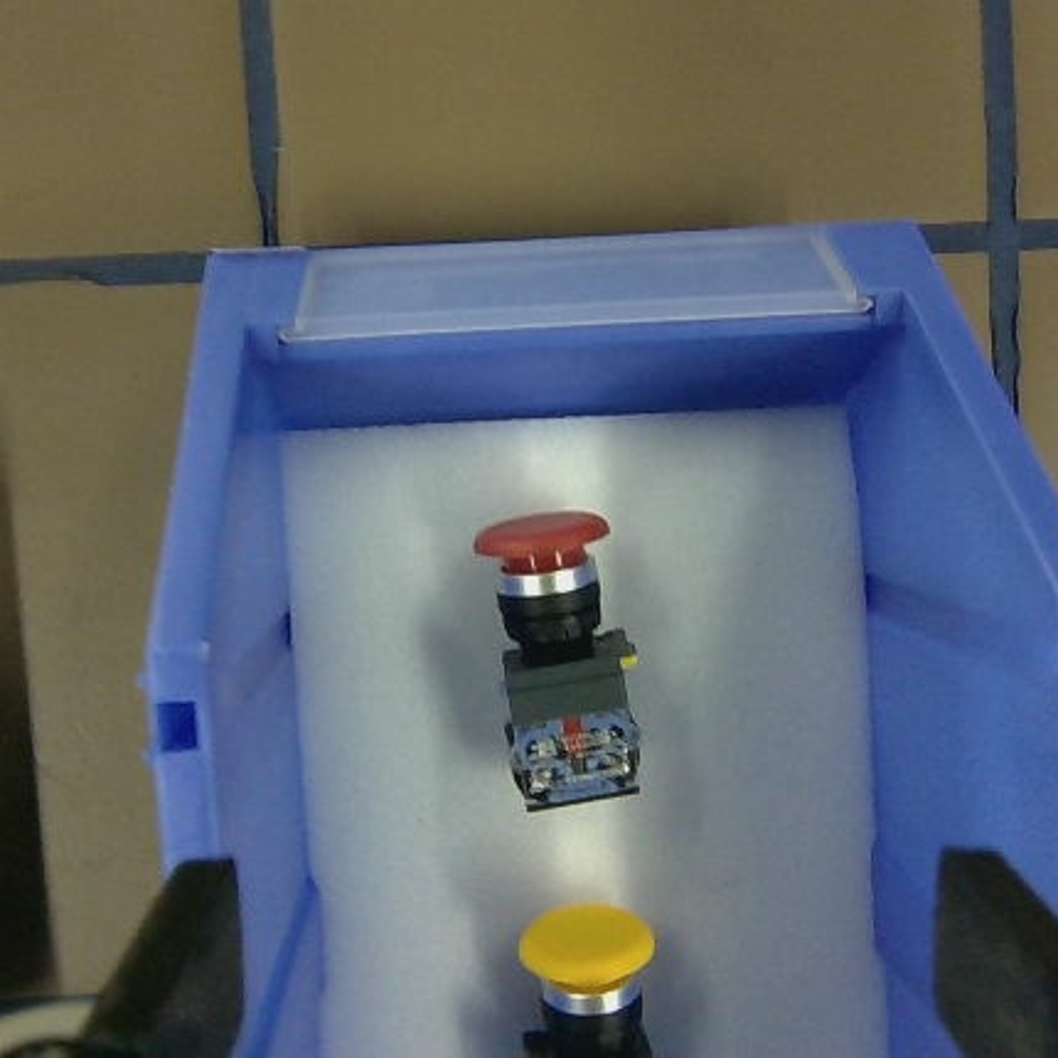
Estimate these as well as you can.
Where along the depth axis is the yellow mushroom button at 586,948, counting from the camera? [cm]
Somewhere near 33.1 centimeters.
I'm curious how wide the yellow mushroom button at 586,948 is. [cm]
2.7 centimeters, roughly.
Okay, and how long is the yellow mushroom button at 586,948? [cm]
I make the yellow mushroom button at 586,948 about 3.9 centimeters.
